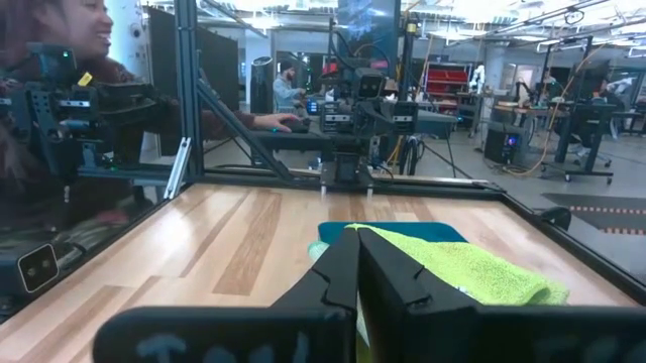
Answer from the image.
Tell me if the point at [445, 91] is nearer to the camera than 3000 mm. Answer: no
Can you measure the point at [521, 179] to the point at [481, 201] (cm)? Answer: Around 390.2 cm.
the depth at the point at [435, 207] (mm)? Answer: Roughly 711 mm.
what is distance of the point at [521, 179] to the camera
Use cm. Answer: The camera is 406.6 cm from the point at [521, 179].
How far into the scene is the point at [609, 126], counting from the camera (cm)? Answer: 434.1 cm or so.
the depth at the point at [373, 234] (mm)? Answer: Depth: 100 mm.
